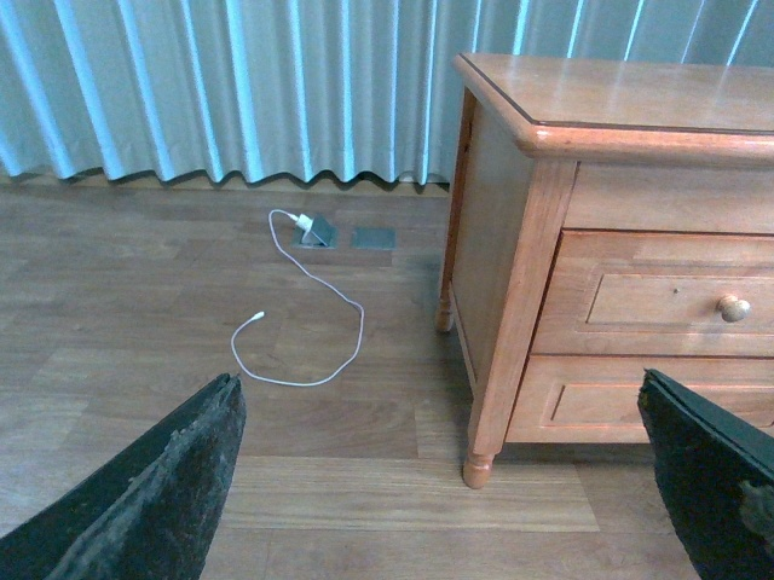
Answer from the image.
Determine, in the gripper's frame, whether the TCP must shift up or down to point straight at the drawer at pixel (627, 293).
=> down
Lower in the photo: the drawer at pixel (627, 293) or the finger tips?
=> the finger tips
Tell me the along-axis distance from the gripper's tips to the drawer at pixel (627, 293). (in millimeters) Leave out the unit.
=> 334
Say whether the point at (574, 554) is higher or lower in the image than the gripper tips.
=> lower
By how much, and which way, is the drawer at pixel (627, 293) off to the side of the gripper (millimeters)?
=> 228 right
